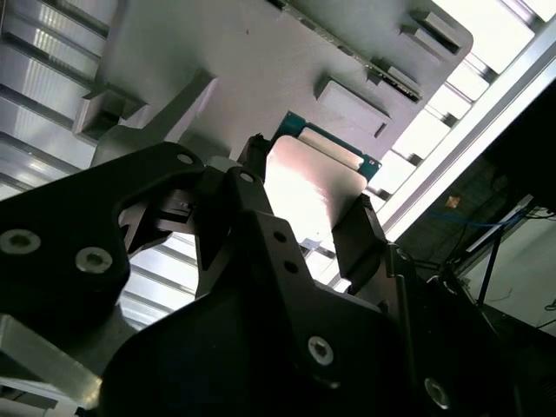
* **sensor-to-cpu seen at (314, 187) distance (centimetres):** 14.6
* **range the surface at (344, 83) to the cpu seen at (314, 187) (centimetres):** 13.1
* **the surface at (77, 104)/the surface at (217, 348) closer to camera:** surface at (217, 348)
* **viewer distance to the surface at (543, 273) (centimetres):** 122.1
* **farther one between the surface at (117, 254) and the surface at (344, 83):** surface at (344, 83)
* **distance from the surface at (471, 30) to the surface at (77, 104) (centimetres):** 28.9
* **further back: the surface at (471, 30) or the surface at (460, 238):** surface at (460, 238)
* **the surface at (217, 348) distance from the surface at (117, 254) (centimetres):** 2.7
